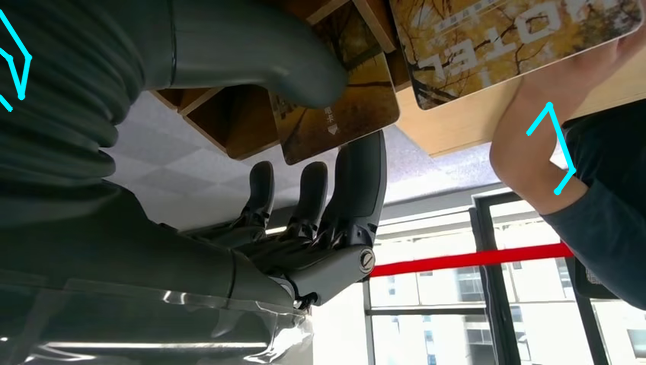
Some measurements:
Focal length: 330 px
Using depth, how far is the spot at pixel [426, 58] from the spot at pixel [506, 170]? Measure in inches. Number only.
15.6
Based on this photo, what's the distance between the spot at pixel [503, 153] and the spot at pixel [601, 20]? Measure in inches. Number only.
14.9
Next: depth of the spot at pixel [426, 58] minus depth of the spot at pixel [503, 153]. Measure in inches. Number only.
-12.6
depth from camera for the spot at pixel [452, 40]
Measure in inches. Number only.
3.5
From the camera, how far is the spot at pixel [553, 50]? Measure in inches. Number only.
3.1
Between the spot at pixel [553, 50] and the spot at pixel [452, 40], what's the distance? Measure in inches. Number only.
0.9
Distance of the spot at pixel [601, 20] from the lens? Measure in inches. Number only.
2.9
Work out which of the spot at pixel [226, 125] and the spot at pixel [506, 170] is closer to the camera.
spot at pixel [226, 125]
